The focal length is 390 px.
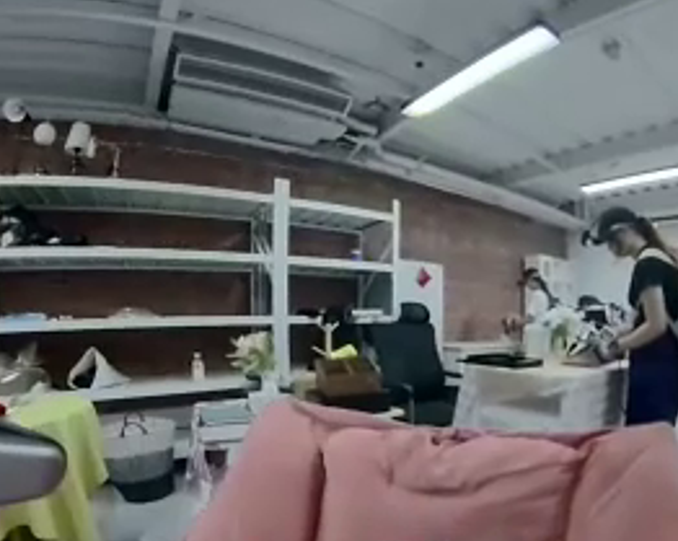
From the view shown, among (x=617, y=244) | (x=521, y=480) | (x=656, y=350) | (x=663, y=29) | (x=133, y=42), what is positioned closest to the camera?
(x=521, y=480)

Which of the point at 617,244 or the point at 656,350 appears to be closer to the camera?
the point at 656,350

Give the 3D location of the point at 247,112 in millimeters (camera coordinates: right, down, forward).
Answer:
(-721, -1217, 3042)

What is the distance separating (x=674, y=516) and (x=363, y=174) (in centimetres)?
389.5

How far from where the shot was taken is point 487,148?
160.30 inches

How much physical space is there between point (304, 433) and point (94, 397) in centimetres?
214.3

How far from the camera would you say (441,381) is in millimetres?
2424

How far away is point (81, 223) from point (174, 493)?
2.00 m

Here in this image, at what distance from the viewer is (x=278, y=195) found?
9.339 feet

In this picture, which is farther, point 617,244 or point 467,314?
point 467,314

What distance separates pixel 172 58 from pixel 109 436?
2.38 m

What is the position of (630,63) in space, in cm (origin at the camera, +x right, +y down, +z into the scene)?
(202.4, -164.4, 229.9)

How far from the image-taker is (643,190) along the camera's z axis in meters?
4.16

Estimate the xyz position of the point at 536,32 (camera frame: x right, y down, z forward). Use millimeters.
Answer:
(970, -1307, 1799)

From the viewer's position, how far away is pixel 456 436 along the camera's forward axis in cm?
51.0

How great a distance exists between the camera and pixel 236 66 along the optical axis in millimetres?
2602

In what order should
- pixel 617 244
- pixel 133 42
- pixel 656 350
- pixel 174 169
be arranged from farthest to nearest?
pixel 174 169
pixel 133 42
pixel 617 244
pixel 656 350

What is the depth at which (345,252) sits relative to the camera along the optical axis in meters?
3.76

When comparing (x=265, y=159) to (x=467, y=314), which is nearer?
(x=265, y=159)

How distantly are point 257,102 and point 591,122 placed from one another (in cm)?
296.9

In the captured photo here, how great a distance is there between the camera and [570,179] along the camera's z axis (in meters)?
4.07

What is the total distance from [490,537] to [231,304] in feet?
9.93

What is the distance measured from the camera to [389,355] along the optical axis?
2.48m
